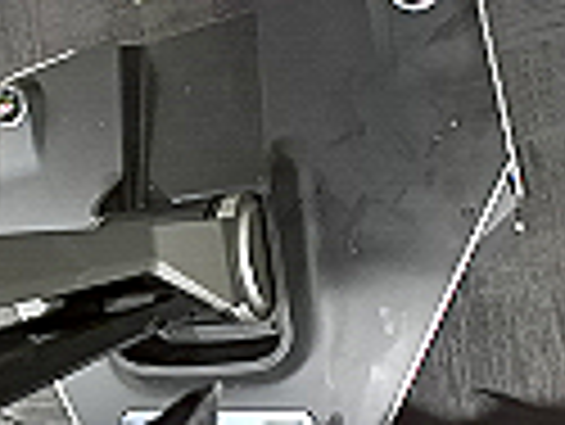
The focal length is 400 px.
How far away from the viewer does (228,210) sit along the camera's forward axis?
36.1 centimetres

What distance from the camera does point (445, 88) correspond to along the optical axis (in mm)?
387

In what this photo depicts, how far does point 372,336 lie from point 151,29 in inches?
29.28

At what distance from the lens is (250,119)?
18.86 inches

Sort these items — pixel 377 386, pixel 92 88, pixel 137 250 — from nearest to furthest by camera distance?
pixel 137 250, pixel 377 386, pixel 92 88

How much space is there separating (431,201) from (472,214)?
3.8 cm

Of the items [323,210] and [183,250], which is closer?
[183,250]

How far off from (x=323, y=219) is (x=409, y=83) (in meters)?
0.162

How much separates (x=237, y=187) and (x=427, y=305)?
0.244 metres

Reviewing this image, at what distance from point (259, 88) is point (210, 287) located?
0.274 metres

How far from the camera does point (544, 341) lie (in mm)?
606

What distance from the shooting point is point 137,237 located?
25.6 centimetres

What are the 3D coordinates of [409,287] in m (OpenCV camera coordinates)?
(0.120, 0.071, 0.374)

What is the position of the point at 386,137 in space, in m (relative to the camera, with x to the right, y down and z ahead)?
(0.105, -0.075, 0.398)

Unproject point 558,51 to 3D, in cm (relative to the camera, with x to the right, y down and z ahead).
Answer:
(42.2, -24.6, 60.3)

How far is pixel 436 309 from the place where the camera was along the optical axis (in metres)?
0.366

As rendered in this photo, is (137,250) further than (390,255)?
No

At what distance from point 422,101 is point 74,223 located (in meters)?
0.437

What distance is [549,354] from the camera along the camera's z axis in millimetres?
605

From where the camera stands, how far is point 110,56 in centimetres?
51.9

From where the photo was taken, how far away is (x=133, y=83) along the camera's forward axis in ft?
1.726

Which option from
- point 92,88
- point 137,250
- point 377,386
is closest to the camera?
point 137,250

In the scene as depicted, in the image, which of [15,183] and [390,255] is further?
[15,183]
